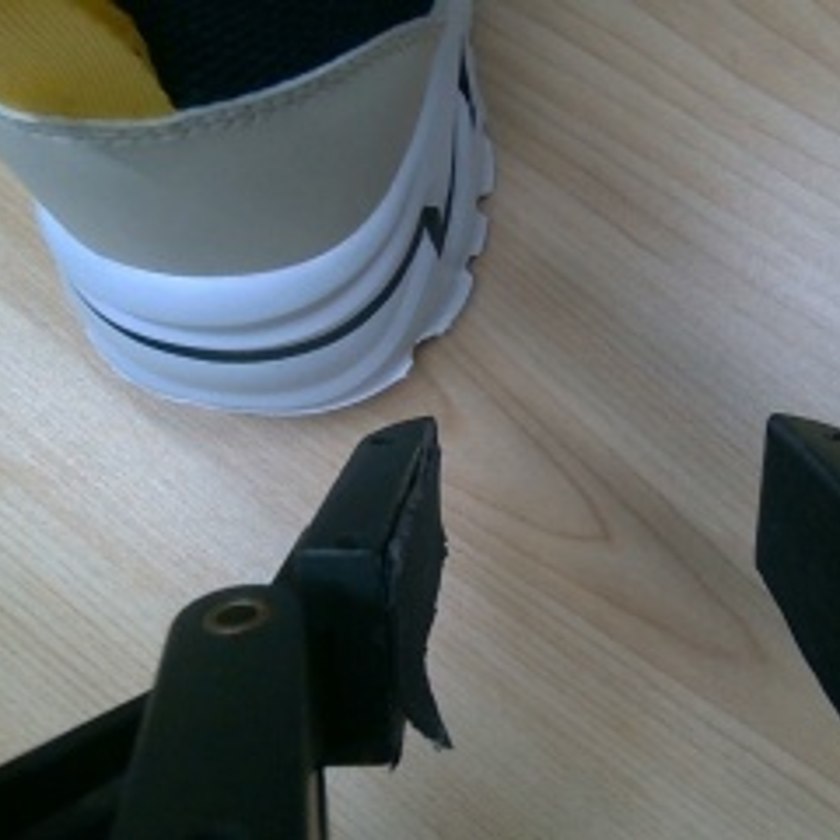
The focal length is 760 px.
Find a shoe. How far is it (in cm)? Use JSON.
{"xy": [264, 222], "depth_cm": 10.8}
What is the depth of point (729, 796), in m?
0.151
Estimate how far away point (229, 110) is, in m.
0.089
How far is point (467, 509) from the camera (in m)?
0.157
